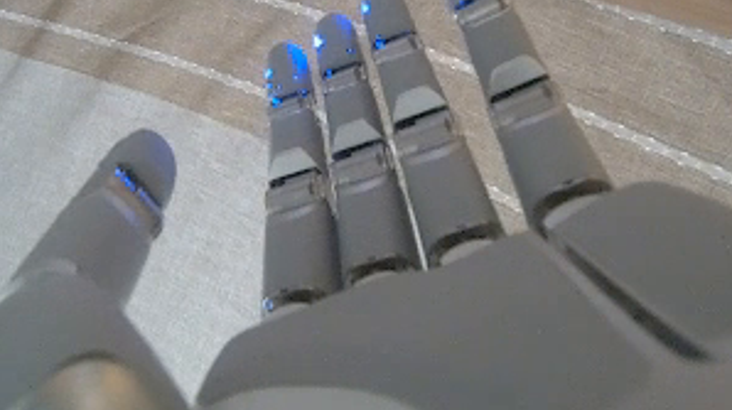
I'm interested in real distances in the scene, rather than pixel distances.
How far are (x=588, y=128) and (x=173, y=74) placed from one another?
533mm

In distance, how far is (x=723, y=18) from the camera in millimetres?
513

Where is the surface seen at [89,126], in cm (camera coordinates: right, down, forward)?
(-41.3, -10.8, 77.2)

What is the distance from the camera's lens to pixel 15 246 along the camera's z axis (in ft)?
2.67

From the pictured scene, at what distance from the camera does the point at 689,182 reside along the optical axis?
58.0 cm

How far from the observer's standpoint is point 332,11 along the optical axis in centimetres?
67.0

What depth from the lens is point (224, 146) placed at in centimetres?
71.1

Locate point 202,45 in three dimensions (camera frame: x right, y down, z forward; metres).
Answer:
(-0.227, -0.203, 0.721)

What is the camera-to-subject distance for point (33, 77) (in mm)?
799

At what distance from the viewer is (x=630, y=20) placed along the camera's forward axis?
22.97 inches

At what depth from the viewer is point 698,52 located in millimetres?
570

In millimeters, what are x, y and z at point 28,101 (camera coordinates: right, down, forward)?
(-531, -149, 803)

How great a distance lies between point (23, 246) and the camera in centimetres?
81.1

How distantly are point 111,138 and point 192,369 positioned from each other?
321 mm
